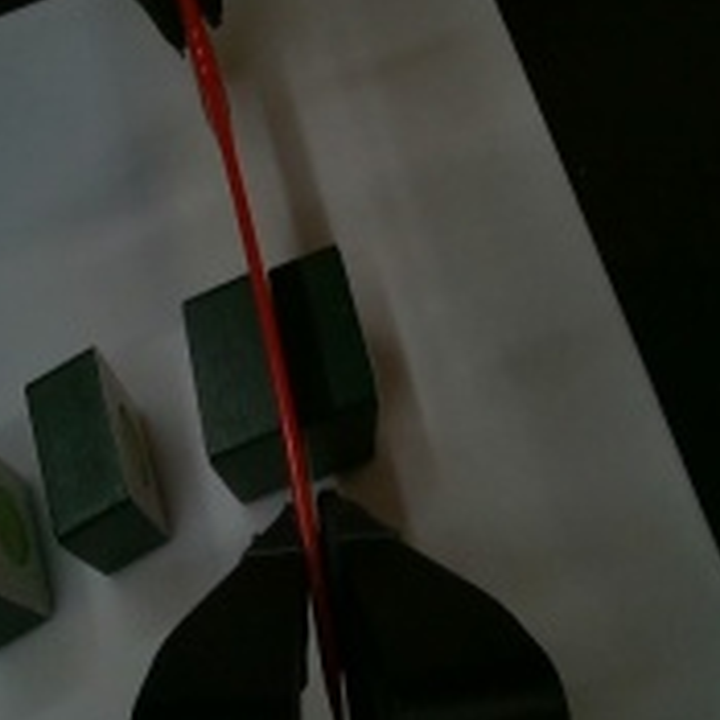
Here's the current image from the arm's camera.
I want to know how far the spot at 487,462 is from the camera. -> 16.6 cm
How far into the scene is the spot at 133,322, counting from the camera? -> 18.0 cm
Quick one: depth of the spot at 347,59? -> 20.5 cm
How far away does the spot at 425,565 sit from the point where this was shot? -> 10.2 cm
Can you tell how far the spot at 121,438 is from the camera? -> 14.3 cm
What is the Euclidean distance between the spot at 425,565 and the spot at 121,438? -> 7.9 cm
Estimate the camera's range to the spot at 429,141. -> 19.5 cm
